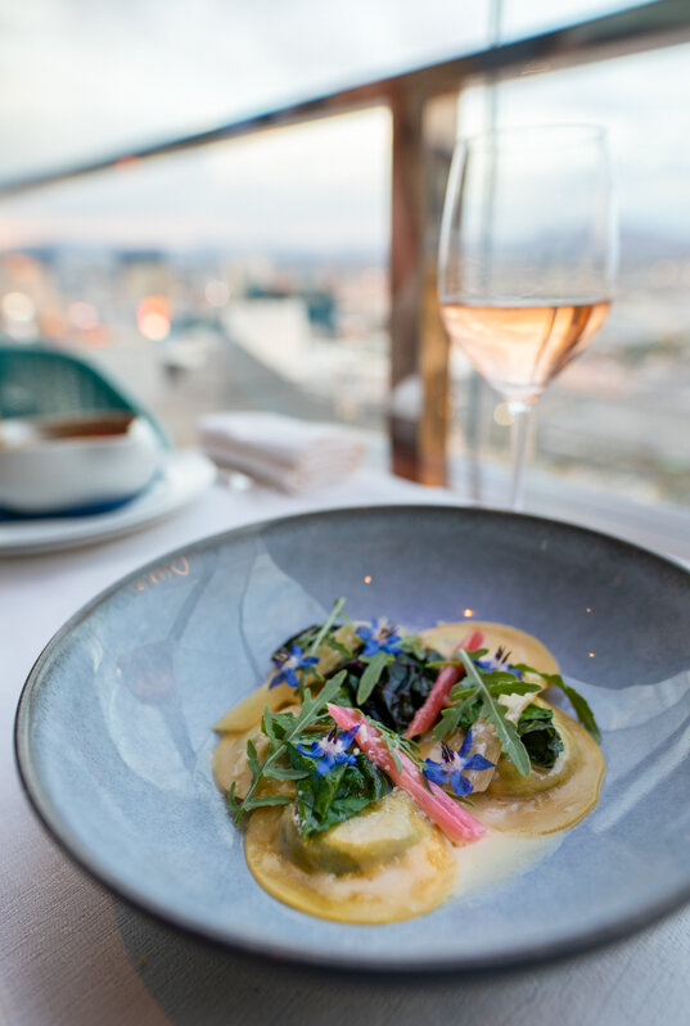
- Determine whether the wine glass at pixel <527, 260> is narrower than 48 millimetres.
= No.
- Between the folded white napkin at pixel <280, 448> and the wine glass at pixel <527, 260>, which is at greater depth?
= folded white napkin
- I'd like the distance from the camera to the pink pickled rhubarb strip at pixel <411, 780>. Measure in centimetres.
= 27.7
